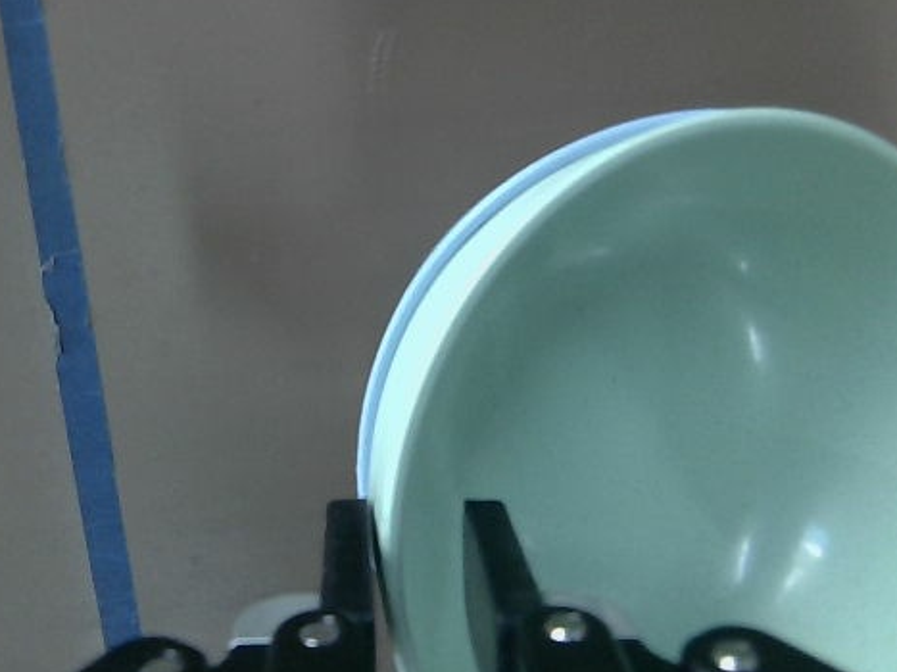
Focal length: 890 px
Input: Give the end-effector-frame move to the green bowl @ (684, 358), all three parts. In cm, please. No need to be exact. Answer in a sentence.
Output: Travel 7 cm to the right, 2 cm up and 5 cm forward.
